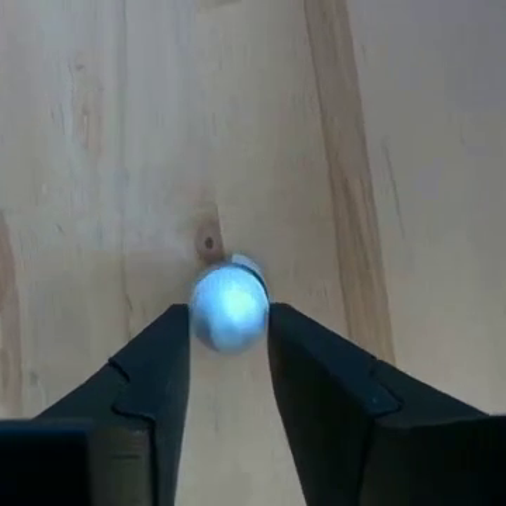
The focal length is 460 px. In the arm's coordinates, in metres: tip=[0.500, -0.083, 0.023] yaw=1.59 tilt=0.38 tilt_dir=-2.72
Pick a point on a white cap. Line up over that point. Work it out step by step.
White cap: at (228, 305)
Spot straight below the gripper: (239, 329)
Gap right in the image ≈ -0.003 m
Gap up in the image ≈ 0.006 m
Image right, in the arm's axes = (cos(yaw), sin(yaw)) = (cos(1.59), sin(1.59)) = (-0.019, 1.000)
Image up, in the arm's axes = (-sin(yaw), cos(yaw)) = (-1.000, -0.019)
Move = gap right × image right + gap up × image up = -0.003 × (-0.019, 1.000) + 0.006 × (-1.000, -0.019) = (-0.006, -0.003) m
New position = tip + move = (0.500, -0.083) + (-0.006, -0.003) = (0.494, -0.086) m
Length of the move = √((-0.006)² + (-0.003)²) = 0.007 m
Lined up to begin with (within 0.02 m)? 0.007 < 0.02, so yes
